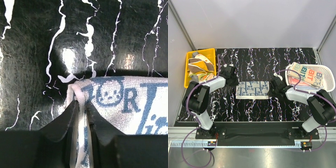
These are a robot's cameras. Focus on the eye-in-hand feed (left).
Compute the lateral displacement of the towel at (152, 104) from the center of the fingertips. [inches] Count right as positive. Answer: 2.6
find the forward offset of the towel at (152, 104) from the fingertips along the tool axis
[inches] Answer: 0.3
